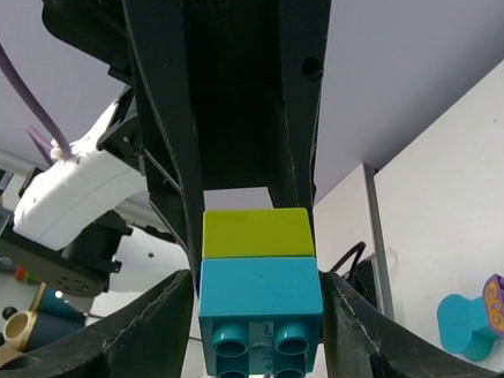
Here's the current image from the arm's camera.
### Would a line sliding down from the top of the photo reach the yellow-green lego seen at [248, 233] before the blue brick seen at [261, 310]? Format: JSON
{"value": "yes"}

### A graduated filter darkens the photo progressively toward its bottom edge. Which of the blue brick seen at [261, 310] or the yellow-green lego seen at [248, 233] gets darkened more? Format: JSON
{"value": "the blue brick"}

